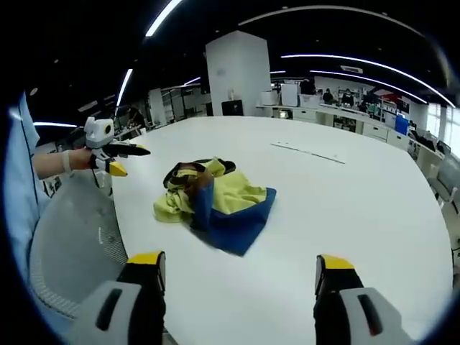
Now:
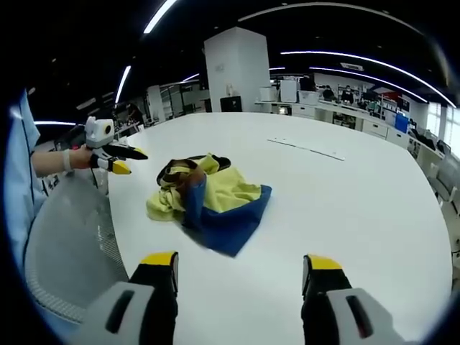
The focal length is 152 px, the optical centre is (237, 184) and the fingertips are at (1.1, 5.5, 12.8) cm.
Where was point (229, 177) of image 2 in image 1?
[235, 180]
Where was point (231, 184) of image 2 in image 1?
[237, 186]
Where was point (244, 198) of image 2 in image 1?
[250, 200]
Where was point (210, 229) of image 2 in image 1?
[218, 230]
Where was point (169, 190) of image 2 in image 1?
[176, 192]
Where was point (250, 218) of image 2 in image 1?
[257, 219]
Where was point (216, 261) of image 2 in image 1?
[224, 261]
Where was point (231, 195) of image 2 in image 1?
[238, 197]
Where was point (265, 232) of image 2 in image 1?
[271, 233]
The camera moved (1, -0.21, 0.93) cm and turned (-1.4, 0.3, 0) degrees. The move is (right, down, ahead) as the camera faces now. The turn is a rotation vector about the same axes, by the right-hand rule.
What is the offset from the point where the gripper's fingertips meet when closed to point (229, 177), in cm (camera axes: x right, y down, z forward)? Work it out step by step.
Match in image 1: (235, 180)
Lens distortion: small
Without the rotation = (235, 180) rotated by (1.4, -0.3, 0) degrees = (234, 176)
Disparity in x = 234 − 229 = 5 px, too small to triangulate
Depth by eye ≈ 29.7 cm
Right of the camera = (x − centre x) × depth ÷ focal length = (229 − 237) × 29.7 ÷ 152 = -1.6 cm
Down from the camera = (y − centre y) × depth ÷ focal length = (177 − 184) × 29.7 ÷ 152 = -1.4 cm
Offset = (right, down, depth) − fingertips = (-1.6, -1.4, 29.7) − (1.1, 5.5, 12.8) = (-2.7, -6.9, 16.9) cm
Between the fingers? no
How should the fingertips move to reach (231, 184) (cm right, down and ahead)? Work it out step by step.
Match in image 1: (237, 186)
Lens distortion: small
Without the rotation = (237, 186) rotated by (1.4, -0.3, 0) degrees = (236, 182)
Disparity in x = 236 − 231 = 5 px, too small to triangulate
Depth by eye ≈ 29.0 cm
Right of the camera ≈ -1.3 cm
Down from the camera ≈ 0.0 cm
Offset = (right, down, depth) − fingertips = (-1.3, 0.0, 29.0) − (1.1, 5.5, 12.8) = (-2.4, -5.5, 16.2) cm
Between the fingers? no
